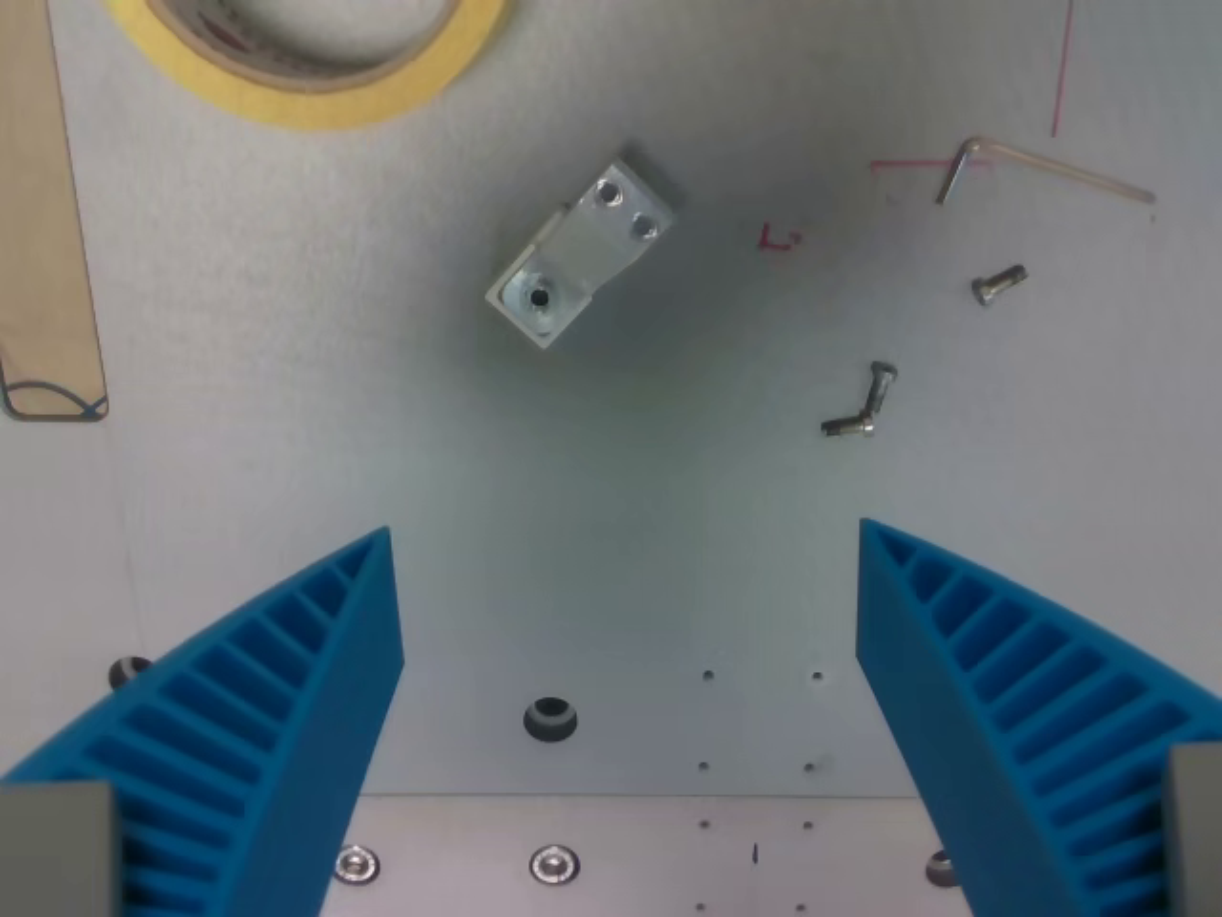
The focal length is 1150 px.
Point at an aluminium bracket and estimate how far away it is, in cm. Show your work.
Pixel: (583, 249)
Opposite edges: (510, 318), (648, 186)
Size in pixels = sqrt((648 - 510)^2 + (318 - 186)^2) = 191 px
True size: about 4.3 cm
Depth = focal length * true size / size in pixels = 1150 * 4.3 / 191 = 25.9 cm
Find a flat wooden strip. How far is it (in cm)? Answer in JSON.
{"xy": [42, 213], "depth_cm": 25.8}
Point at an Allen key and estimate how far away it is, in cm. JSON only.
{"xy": [1043, 163], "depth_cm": 26.0}
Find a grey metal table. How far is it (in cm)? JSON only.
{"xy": [631, 554], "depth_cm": 30.0}
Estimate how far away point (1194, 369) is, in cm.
28.1
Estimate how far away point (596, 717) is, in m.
0.32
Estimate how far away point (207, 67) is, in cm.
21.8
